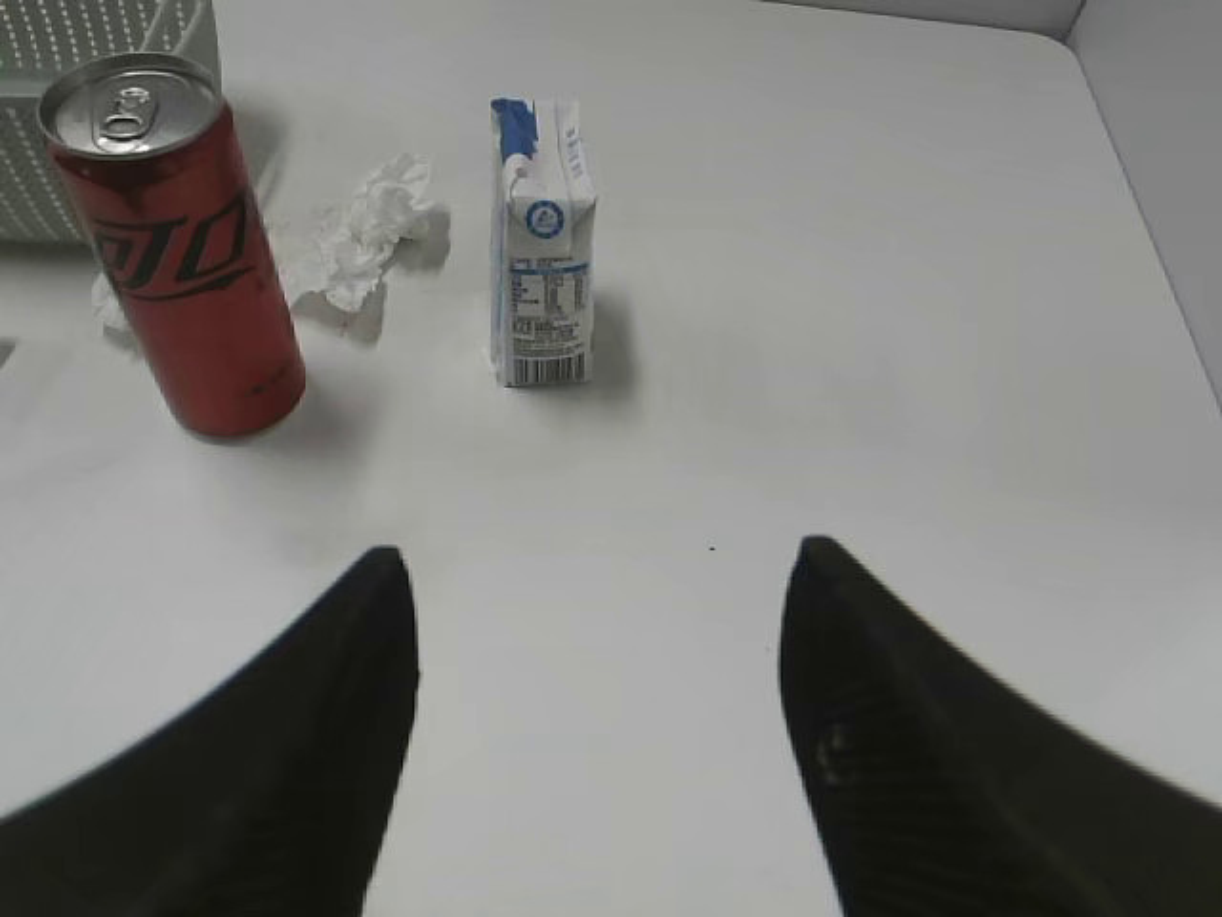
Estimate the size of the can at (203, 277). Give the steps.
Real span ≈ 14.2 cm
Opposite edges: (107, 58), (269, 424)
Apparent span = √((269 − 107)² + (424 − 58)²) = 400 px
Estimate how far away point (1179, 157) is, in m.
0.495
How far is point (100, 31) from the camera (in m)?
0.501
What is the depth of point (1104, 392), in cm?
43.3
